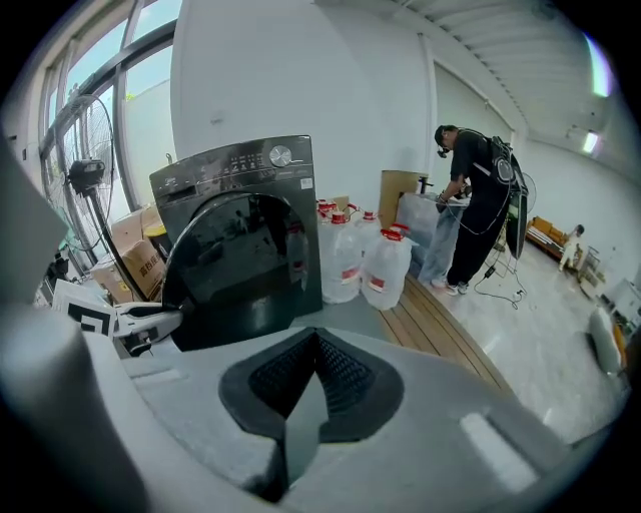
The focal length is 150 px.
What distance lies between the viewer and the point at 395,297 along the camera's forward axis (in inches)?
34.49

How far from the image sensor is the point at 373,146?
1.108 m

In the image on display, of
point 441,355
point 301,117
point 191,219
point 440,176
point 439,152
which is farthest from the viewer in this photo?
point 440,176

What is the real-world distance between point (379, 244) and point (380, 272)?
0.502 feet

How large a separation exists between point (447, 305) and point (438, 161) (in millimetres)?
1506

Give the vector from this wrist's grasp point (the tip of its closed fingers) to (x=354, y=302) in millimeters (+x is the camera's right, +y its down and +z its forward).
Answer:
(225, 239, 776)

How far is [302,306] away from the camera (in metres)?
0.784

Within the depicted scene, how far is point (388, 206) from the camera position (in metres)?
1.421

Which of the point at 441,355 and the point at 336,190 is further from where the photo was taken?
the point at 336,190

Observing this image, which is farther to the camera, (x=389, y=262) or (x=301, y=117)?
(x=301, y=117)

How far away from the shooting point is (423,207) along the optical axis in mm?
1107

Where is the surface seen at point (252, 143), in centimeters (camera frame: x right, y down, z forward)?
(-19.3, -32.8, 37.4)

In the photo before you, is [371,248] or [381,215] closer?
[371,248]

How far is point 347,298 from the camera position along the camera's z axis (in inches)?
34.16

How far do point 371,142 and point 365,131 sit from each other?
0.351 feet

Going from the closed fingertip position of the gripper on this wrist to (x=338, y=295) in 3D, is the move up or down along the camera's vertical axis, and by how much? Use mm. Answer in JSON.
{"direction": "down", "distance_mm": 183}

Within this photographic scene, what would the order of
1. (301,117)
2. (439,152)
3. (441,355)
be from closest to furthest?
1. (441,355)
2. (301,117)
3. (439,152)

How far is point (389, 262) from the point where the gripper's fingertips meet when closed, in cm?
77.2

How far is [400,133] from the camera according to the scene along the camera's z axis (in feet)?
3.530

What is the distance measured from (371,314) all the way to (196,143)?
1.670 meters

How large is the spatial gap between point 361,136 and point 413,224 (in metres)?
0.899

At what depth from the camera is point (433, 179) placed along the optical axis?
1372 mm

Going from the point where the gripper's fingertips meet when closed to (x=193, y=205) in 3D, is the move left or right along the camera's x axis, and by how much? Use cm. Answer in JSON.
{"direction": "left", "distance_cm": 41.1}

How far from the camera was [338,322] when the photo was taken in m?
0.773

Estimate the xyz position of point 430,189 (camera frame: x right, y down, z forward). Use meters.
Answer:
(1.226, -0.700, 1.368)

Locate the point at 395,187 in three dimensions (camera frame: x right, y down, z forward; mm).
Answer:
(755, -647, 1327)

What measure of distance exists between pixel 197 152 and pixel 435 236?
1.979 meters
